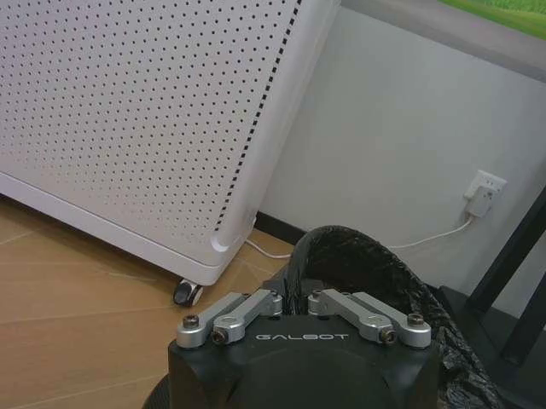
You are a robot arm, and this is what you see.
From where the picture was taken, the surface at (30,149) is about 58.7 cm away.
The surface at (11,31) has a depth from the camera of 53.3 cm.
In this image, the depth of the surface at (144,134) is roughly 54.4 cm.
